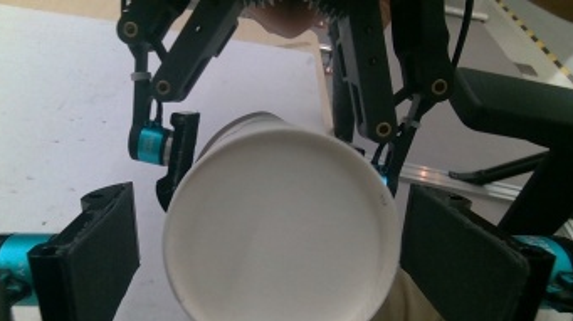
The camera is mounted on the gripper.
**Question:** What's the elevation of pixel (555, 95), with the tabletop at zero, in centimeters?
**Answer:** around 6.5 cm

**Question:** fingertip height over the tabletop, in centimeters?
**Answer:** around 11.2 cm

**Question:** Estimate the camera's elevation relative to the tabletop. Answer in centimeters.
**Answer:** around 20.1 cm

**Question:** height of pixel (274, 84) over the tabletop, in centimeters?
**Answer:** around 0.0 cm

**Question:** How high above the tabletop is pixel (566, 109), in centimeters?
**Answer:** around 6.5 cm

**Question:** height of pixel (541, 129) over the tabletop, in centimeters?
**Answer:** around 5.7 cm

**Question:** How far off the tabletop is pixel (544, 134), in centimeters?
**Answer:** around 5.3 cm

